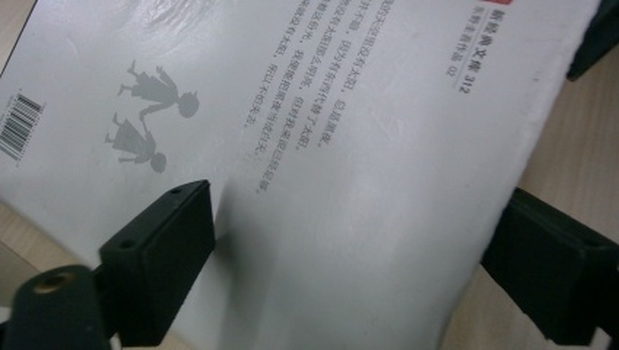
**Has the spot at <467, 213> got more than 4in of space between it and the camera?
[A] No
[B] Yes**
[A] No

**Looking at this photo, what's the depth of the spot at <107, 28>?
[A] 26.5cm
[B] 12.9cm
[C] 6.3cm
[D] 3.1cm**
[B] 12.9cm

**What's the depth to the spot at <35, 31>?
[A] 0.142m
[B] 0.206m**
[A] 0.142m

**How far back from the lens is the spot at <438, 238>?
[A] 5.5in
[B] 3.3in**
[B] 3.3in

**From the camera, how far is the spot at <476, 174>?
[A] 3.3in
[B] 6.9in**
[A] 3.3in

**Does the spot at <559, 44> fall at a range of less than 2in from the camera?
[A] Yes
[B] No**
[B] No

